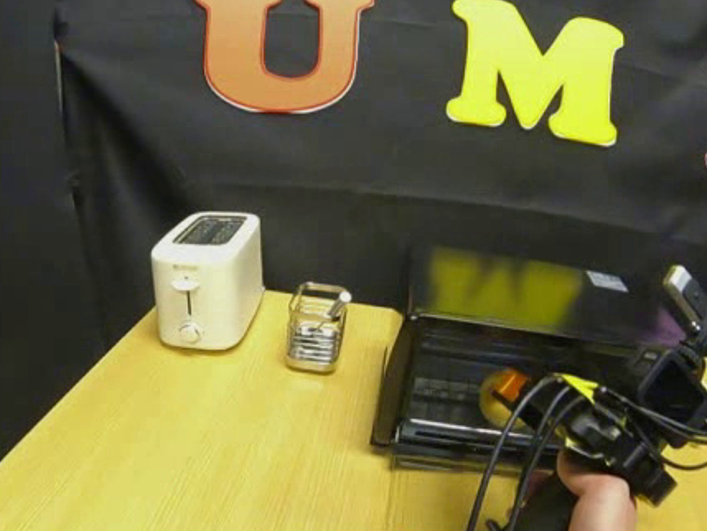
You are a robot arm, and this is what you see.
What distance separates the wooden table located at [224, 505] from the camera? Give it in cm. 45.2
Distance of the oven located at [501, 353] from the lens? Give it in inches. 19.2
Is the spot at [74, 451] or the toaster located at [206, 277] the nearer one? spot at [74, 451]
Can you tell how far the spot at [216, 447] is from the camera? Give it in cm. 53.4
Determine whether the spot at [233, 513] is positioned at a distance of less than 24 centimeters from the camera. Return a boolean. false
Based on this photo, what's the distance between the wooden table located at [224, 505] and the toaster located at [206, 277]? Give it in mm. 335
